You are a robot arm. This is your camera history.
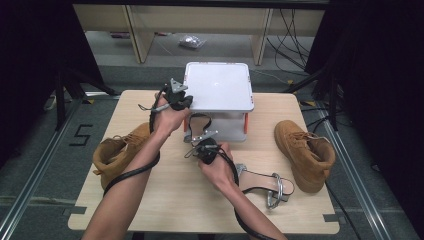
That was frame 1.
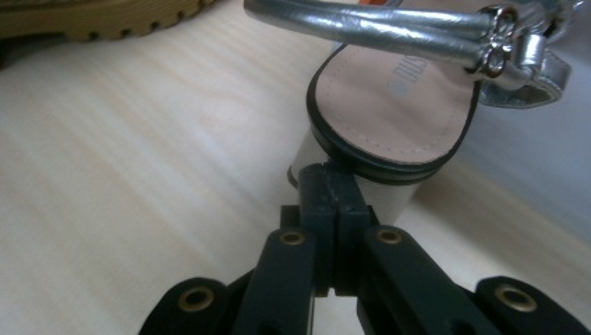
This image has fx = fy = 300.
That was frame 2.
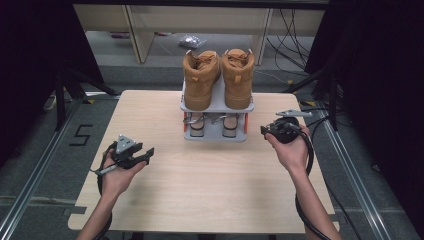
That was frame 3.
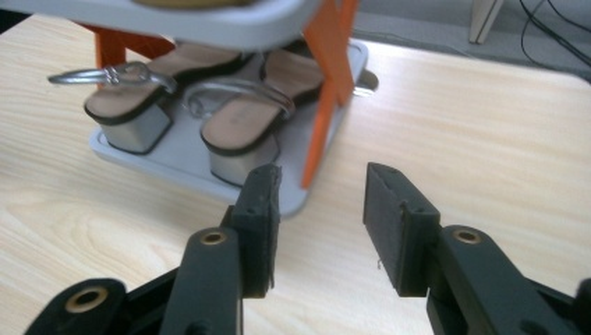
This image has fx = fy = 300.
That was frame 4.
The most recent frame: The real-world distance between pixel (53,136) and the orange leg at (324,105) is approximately 12.3 in.
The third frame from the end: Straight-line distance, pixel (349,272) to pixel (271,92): 5.2 in.
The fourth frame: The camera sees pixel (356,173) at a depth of 11.3 in.
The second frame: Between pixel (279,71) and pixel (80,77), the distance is 4.9 in.
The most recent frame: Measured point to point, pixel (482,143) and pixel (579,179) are 3.3 in apart.
